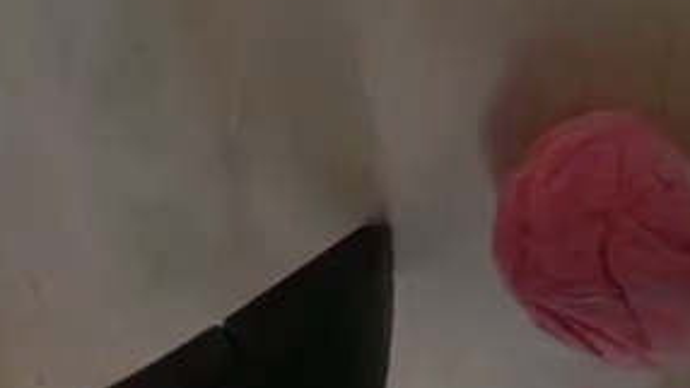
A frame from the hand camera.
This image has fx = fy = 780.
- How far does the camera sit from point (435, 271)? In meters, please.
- I'd say 0.117 m.
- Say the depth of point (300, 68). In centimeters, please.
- Somewhere near 9.9 cm.
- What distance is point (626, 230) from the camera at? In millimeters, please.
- I'd estimate 88 mm.
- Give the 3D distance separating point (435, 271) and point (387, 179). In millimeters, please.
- Looks like 18 mm.
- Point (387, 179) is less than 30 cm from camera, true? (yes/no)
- yes
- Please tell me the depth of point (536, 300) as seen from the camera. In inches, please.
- It's roughly 3.7 in from the lens.
